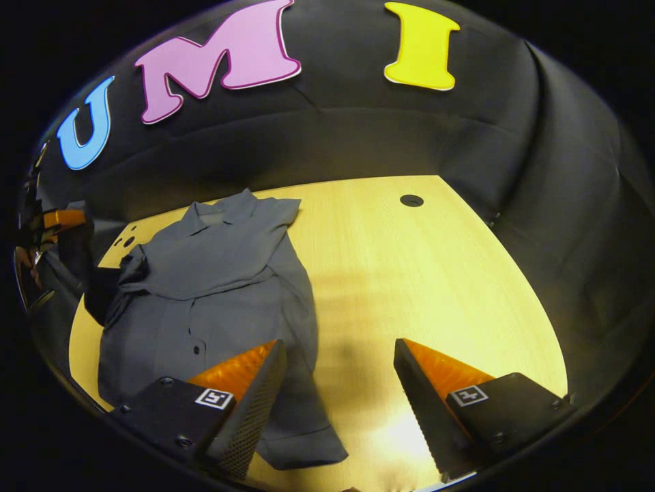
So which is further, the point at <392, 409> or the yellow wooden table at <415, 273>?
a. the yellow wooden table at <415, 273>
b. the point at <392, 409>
a.
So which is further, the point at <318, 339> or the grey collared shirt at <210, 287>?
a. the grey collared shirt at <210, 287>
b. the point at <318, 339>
a.
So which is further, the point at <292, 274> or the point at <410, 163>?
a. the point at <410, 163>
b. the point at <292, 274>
a.
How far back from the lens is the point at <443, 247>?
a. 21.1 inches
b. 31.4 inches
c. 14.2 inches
c.
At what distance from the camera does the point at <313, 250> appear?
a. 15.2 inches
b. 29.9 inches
a.
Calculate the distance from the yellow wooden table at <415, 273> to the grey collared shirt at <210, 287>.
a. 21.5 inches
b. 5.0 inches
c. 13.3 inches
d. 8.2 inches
c.
